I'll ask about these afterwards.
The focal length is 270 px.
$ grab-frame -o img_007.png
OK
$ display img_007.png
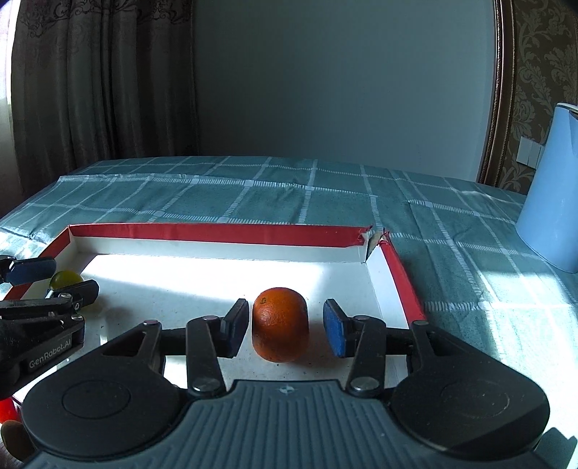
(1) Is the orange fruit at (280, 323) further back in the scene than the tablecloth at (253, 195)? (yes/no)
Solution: no
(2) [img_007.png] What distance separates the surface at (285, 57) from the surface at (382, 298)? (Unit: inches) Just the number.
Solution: 40.2
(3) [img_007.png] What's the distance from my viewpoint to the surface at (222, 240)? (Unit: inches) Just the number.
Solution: 9.2
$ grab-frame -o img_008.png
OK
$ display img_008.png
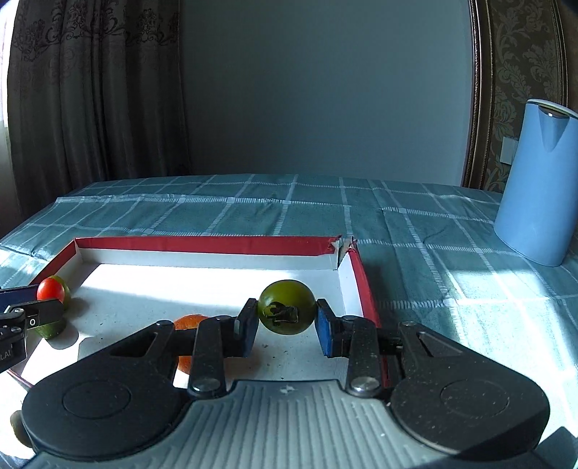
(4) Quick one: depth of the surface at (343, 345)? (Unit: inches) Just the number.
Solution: 3.6
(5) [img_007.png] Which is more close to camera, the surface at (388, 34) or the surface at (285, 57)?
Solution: surface at (388, 34)
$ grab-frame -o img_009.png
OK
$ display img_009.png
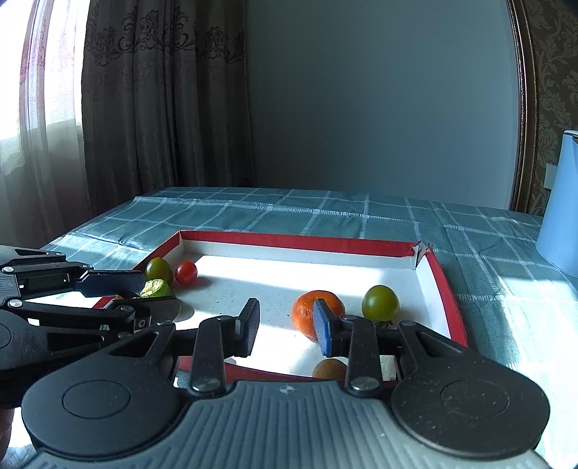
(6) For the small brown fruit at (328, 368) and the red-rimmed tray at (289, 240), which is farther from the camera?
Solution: red-rimmed tray
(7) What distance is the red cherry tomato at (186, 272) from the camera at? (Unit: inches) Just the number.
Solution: 11.2
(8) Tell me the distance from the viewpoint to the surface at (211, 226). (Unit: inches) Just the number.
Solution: 17.9
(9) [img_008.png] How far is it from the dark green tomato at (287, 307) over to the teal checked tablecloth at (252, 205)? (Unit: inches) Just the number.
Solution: 11.7
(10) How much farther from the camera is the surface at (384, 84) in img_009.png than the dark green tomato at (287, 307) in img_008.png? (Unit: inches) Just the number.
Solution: 30.4
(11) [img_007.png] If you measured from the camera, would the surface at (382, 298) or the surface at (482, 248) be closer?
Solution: surface at (382, 298)
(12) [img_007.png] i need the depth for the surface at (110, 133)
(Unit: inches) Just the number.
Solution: 30.4
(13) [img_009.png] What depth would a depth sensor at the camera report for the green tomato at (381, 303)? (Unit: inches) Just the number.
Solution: 8.6
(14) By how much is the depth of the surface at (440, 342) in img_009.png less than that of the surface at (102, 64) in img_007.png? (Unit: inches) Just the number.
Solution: 21.7
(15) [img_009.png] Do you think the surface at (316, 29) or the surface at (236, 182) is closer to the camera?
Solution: surface at (316, 29)
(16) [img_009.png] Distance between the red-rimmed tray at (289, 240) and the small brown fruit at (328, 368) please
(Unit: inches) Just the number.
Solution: 7.3
